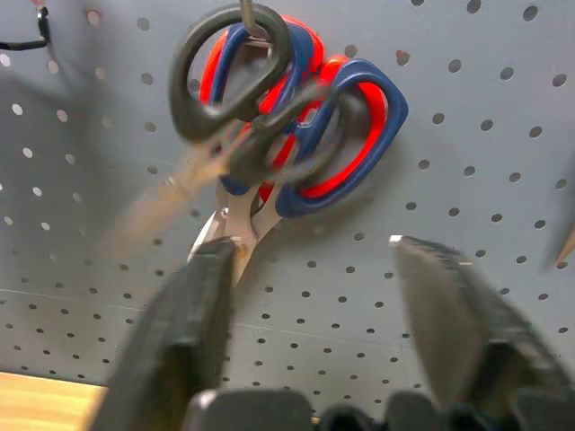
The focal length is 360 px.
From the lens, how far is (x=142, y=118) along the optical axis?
0.18m

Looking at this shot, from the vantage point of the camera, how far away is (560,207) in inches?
7.46

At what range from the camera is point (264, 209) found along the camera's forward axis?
0.599ft

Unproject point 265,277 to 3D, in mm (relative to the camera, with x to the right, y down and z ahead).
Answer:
(-14, 38, 227)

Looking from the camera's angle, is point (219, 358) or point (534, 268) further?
point (534, 268)

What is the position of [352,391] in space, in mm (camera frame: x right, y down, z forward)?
(51, 135, 275)

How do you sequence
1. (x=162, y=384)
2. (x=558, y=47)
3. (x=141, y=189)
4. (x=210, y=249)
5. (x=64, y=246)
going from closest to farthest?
1. (x=162, y=384)
2. (x=210, y=249)
3. (x=558, y=47)
4. (x=141, y=189)
5. (x=64, y=246)

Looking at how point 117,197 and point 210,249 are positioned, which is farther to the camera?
point 117,197

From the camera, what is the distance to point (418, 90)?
168 mm

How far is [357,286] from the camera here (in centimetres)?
22.4

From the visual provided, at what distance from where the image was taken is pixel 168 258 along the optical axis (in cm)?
22.7

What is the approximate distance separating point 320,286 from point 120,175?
0.450 feet

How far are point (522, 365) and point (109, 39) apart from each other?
0.20m

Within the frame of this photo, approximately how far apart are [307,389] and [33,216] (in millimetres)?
229

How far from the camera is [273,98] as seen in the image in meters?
0.15

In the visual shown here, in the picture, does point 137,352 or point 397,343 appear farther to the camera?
point 397,343

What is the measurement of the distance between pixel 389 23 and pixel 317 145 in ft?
0.20

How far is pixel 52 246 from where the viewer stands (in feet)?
0.76

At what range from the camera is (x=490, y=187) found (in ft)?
0.61

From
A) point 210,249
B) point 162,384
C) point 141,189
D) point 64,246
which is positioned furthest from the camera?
point 64,246

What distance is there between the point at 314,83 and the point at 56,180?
16.1 centimetres

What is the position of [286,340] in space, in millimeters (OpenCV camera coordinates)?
(-1, 87, 253)

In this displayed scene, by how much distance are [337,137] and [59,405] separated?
0.29 m
